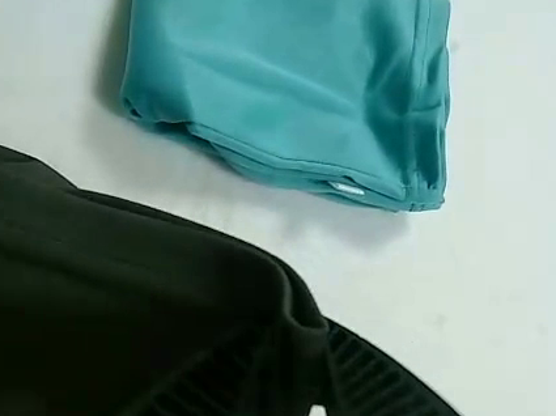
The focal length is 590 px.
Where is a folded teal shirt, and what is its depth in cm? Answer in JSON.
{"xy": [292, 72], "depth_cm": 28.8}
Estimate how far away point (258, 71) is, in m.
0.275
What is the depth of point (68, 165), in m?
0.259
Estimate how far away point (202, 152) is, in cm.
28.6
